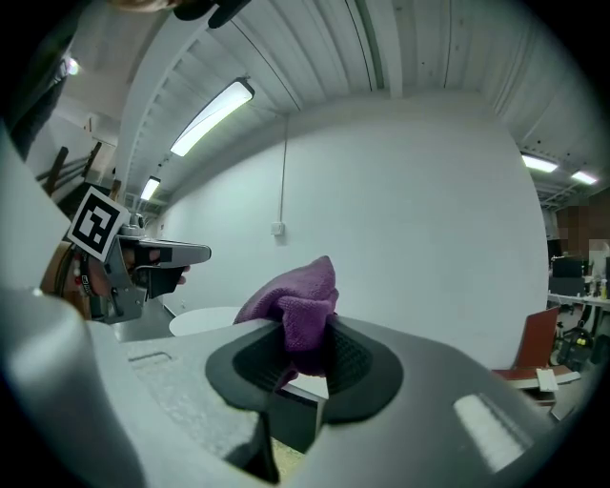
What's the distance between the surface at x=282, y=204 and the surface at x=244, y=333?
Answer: 101.5 cm
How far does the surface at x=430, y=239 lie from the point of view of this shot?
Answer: 58.9 cm
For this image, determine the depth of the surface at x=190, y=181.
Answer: 193.8 cm
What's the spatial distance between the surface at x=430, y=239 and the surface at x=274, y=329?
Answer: 82.8 cm
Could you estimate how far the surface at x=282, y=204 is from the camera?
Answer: 101.9 cm
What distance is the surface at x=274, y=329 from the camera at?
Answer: 8.3 cm
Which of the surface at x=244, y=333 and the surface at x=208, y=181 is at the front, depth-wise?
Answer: The surface at x=244, y=333
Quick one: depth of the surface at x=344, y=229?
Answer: 79.8 cm
